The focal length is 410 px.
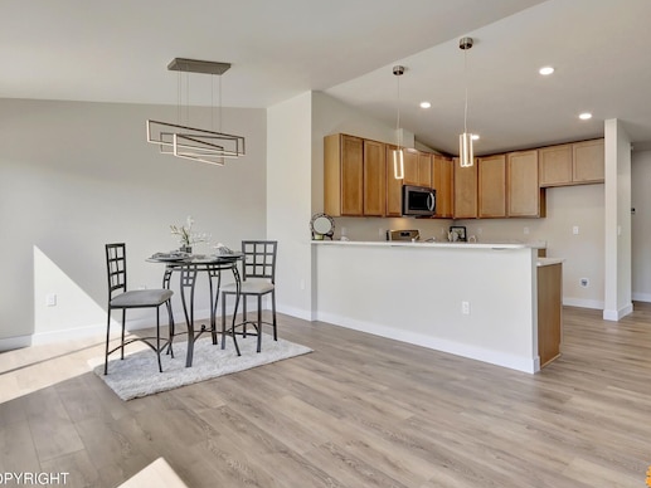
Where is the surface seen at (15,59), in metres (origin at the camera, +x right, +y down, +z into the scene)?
(-2.34, -1.40, 3.10)

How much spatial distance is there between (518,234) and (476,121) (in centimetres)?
227

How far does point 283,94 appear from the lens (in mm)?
4966

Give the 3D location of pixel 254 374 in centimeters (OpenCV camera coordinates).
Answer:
(-55, 102, 323)

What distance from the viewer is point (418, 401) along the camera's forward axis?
8.75 feet

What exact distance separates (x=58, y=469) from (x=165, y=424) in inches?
21.6

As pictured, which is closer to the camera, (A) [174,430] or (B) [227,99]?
(A) [174,430]

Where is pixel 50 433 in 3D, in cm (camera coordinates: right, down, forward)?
(-153, 106, 233)

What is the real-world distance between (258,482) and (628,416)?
218cm

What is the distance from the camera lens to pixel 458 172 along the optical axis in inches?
266

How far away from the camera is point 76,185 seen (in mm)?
4228

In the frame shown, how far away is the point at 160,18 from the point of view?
2781 millimetres

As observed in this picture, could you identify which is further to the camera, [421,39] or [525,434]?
[421,39]

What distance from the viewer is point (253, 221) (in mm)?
5505

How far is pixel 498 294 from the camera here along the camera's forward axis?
11.1ft

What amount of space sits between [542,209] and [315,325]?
13.1ft

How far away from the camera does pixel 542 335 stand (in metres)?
3.33

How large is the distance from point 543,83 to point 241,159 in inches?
144

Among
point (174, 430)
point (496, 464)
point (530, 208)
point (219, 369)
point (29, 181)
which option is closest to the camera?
point (496, 464)

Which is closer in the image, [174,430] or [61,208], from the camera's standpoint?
[174,430]

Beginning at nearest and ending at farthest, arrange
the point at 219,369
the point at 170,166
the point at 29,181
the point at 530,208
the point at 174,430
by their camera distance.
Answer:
the point at 174,430 → the point at 219,369 → the point at 29,181 → the point at 170,166 → the point at 530,208

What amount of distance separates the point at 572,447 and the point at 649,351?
2373 millimetres

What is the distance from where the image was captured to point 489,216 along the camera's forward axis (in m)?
6.56
